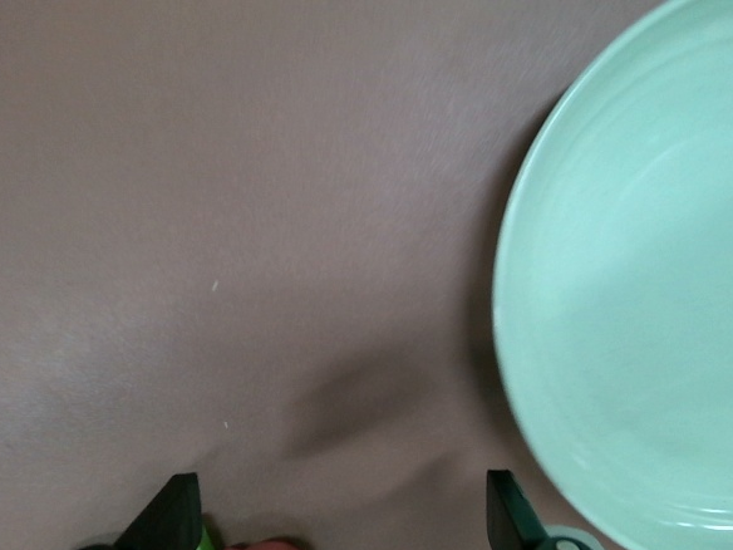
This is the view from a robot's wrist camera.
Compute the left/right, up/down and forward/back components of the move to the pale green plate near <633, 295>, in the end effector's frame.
102 millimeters right, 61 millimeters up, 13 millimeters forward
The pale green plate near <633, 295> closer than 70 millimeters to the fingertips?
no
